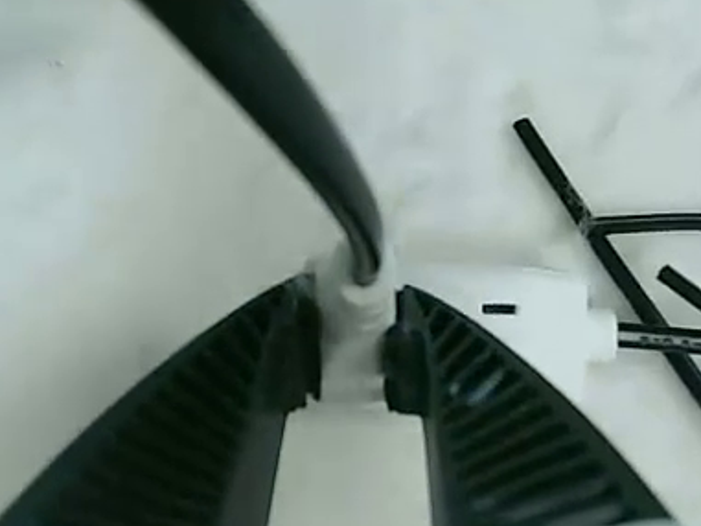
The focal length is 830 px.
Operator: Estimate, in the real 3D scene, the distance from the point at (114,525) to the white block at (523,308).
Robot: 12.3 centimeters.
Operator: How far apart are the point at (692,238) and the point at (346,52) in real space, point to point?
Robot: 10.3 centimeters.
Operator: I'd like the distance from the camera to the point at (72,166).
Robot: 21.2 centimeters.
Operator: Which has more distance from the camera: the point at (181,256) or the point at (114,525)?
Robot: The point at (181,256).
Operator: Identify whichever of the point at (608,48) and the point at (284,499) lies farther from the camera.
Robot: The point at (608,48).
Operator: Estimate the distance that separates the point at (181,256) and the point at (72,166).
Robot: 3.9 centimeters.
